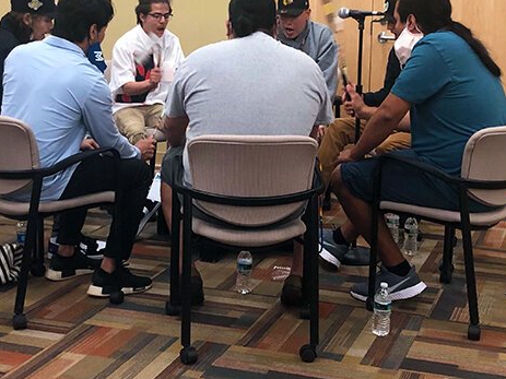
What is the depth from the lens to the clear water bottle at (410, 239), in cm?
427.3
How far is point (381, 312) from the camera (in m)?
3.227
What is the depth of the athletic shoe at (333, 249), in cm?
402.7
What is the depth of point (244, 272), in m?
3.738
